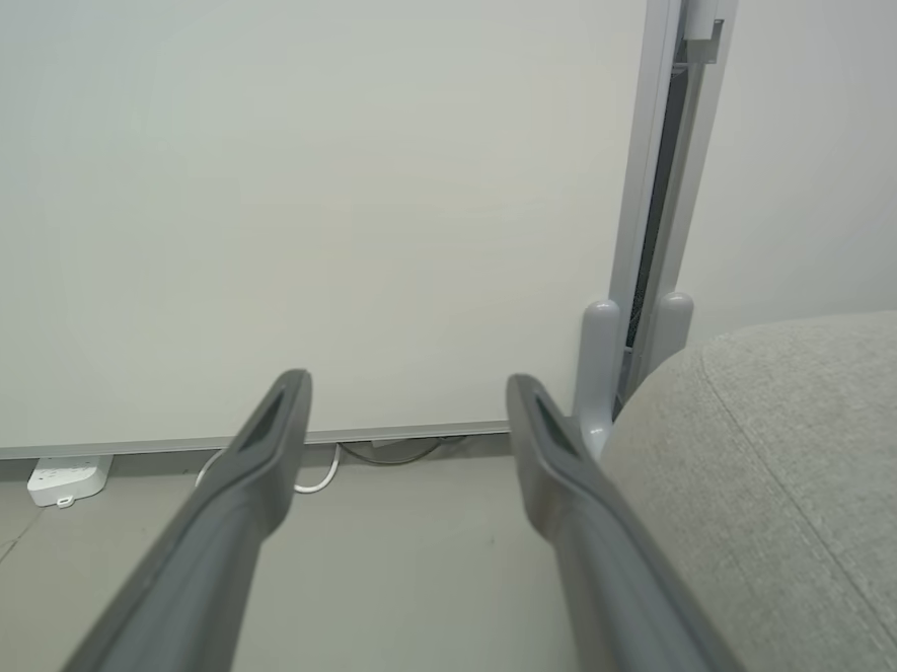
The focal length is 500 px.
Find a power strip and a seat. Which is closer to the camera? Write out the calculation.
Power strip: at (68, 478), depth ≈ 67.2 cm
Seat: at (884, 487), depth ≈ 17.7 cm
Comparison: 17.7 < 67.2
Answer: seat
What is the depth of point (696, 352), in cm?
30.1
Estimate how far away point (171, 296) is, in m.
0.542
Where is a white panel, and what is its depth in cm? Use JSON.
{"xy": [174, 204], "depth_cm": 49.0}
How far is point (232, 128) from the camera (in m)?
0.454
